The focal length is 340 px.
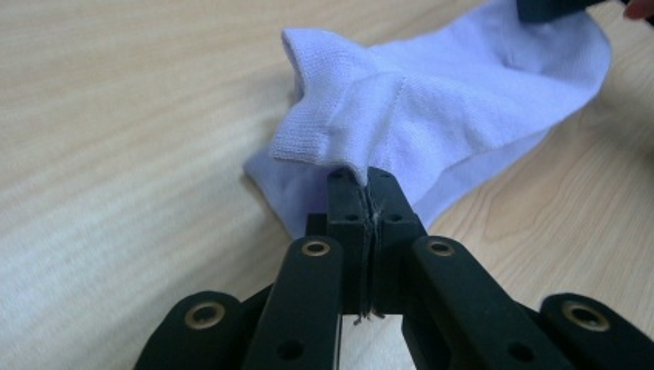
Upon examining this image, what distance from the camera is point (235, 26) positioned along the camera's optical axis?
0.171 meters

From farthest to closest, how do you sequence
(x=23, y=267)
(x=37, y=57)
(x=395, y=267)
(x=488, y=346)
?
(x=37, y=57), (x=23, y=267), (x=395, y=267), (x=488, y=346)

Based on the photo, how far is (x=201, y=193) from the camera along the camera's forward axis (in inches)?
4.91

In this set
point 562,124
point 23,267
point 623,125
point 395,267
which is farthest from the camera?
point 623,125

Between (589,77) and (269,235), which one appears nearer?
(269,235)

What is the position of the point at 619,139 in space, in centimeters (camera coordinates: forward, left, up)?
(22.1, -19.6, 3.0)

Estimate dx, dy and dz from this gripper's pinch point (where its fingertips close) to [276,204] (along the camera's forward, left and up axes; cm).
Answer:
(0.9, 2.8, -0.1)

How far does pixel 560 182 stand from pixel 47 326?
9.11 inches

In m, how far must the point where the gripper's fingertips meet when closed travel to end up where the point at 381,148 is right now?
0.020

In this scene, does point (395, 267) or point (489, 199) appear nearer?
point (395, 267)

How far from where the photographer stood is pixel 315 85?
4.47 inches

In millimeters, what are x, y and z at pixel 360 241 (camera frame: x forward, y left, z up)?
(75, -8, -13)

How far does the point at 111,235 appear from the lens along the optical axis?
109 mm

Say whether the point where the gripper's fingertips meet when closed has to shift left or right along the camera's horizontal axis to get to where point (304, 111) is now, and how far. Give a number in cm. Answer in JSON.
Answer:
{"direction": "left", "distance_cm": 1.7}

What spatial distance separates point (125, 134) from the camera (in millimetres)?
127

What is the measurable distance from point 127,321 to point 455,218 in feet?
0.433

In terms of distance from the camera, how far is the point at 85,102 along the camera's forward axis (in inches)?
5.07

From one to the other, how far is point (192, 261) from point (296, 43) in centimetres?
8.3

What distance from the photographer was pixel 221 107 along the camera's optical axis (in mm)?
145

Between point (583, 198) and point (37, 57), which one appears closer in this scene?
point (37, 57)

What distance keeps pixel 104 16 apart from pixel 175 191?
97 millimetres

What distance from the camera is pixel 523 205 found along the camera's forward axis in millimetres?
167

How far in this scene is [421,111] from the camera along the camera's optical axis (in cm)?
12.8

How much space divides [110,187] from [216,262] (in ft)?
0.152

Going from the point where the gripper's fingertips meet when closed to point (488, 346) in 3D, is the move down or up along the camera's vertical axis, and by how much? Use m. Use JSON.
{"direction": "down", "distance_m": 0.016}

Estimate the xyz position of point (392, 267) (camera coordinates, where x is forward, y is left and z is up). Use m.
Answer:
(0.074, -0.015, -0.019)
